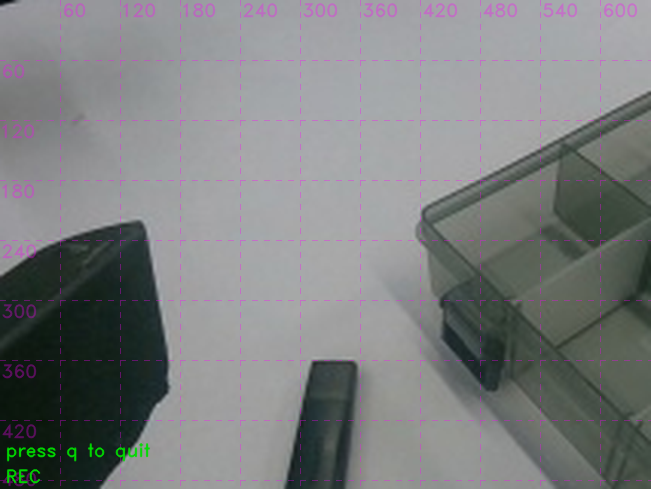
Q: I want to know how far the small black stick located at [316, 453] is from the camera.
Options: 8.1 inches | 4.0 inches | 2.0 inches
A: 8.1 inches
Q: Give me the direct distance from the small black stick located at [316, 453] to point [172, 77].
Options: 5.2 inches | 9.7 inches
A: 9.7 inches
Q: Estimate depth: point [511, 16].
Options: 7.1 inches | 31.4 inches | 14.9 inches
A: 14.9 inches
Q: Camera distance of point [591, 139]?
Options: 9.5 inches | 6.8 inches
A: 9.5 inches
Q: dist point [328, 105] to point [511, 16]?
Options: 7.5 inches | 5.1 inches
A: 5.1 inches
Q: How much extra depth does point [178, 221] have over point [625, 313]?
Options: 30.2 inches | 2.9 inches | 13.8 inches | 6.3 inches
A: 2.9 inches
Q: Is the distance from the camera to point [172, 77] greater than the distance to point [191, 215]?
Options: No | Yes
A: Yes
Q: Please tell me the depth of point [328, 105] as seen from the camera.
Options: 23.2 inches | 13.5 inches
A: 13.5 inches
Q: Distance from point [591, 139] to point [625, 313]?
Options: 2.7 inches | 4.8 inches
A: 2.7 inches
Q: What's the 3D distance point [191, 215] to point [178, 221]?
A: 0.2 inches
